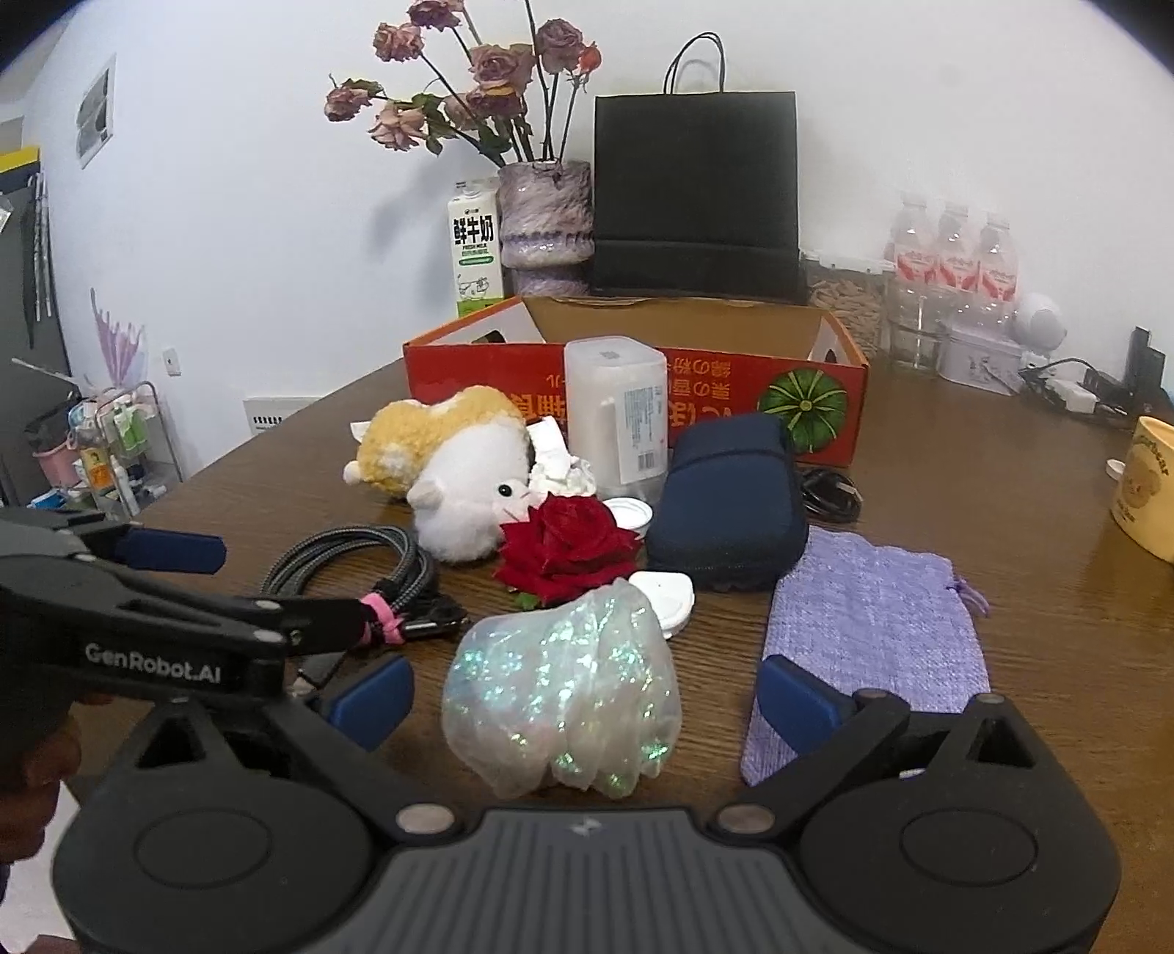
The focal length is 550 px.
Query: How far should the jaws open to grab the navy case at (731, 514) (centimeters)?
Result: 6.7 cm
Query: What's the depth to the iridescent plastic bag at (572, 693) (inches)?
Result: 5.1 in
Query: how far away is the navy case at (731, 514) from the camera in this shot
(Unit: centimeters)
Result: 23.3 cm
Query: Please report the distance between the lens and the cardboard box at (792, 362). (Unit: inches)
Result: 12.1 in
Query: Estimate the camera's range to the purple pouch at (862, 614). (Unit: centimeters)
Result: 20.9 cm
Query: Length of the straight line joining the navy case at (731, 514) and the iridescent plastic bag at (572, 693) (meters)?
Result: 0.132 m
